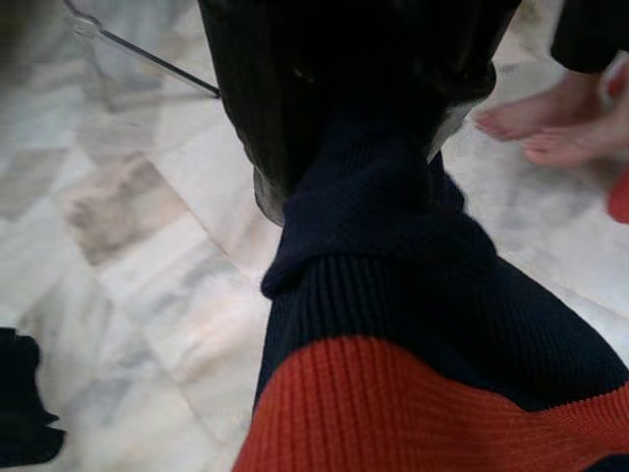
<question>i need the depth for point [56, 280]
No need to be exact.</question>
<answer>Roughly 102 centimeters from the viewpoint.</answer>
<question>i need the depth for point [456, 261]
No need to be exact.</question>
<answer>Roughly 6 centimeters from the viewpoint.</answer>
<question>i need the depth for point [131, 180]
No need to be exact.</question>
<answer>Roughly 107 centimeters from the viewpoint.</answer>
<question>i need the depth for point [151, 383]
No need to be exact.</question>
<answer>Roughly 86 centimeters from the viewpoint.</answer>
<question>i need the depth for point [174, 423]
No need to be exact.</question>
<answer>Roughly 82 centimeters from the viewpoint.</answer>
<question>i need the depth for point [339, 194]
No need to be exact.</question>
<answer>Roughly 6 centimeters from the viewpoint.</answer>
